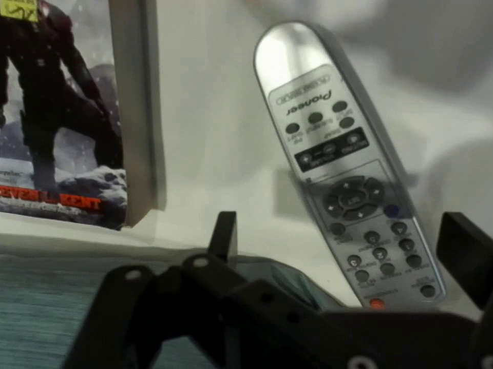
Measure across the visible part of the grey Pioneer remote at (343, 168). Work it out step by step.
Actual size ≈ 5.1 cm
Edges: (300, 186), (393, 149)
Size in pixels = √((393 − 300)² + (186 − 149)²) = 100 px
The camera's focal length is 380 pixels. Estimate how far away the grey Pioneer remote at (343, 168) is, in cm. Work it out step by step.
Depth = focal length × actual size / size in pixels = 380 × 5.1 / 100 = 19.4 cm
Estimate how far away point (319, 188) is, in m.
0.188
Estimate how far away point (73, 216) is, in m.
0.206
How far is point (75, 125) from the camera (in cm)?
18.7
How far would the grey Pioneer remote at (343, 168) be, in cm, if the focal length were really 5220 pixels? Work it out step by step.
Depth = focal length × actual size / size in pixels = 5220 × 5.1 / 100 = 266.2 cm
